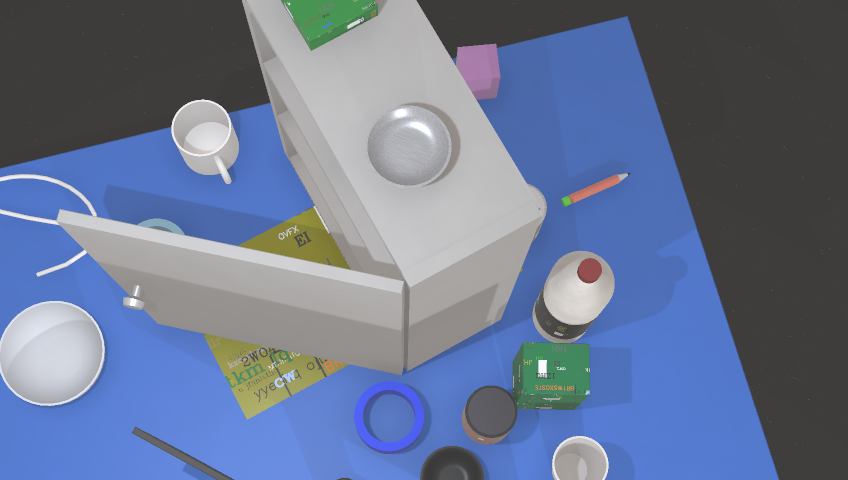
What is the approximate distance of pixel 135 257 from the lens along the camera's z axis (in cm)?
147.6

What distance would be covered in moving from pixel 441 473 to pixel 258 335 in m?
0.337

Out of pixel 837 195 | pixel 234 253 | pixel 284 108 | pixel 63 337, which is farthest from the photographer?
pixel 837 195

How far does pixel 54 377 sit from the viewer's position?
6.320 ft

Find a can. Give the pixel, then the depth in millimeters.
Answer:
(489,414), 1818 millimeters

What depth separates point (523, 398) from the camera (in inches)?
71.46

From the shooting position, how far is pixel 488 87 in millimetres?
2002

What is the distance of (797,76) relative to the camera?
2.781 m

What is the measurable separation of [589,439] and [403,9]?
699 mm

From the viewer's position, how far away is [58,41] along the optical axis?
9.094ft

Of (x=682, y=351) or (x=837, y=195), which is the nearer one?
(x=682, y=351)

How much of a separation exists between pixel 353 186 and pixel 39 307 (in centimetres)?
72.6

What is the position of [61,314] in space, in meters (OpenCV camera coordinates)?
(-0.538, 0.111, 1.925)

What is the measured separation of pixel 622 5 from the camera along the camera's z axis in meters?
2.814

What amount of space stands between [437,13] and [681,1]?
0.532 meters

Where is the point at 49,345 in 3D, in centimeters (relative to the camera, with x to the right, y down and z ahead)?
(-56.0, 15.8, 193.8)

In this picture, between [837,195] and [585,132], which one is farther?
[837,195]

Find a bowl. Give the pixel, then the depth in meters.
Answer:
(408,146), 1.395 meters

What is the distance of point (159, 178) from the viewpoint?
2.009 metres
